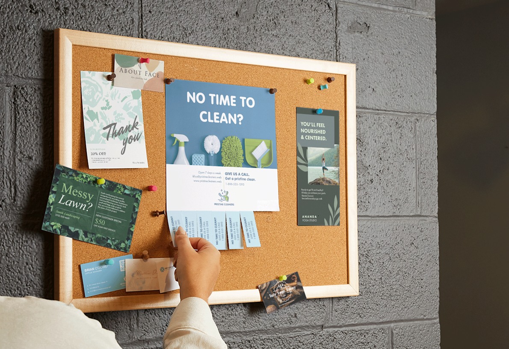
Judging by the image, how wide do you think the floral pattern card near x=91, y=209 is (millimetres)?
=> 140
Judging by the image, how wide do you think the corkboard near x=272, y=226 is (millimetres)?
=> 533
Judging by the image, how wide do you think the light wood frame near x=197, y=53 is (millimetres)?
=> 524
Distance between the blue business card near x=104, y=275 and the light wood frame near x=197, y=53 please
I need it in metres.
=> 0.40
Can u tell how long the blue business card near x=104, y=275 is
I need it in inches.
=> 3
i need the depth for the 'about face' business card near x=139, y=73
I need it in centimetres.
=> 122
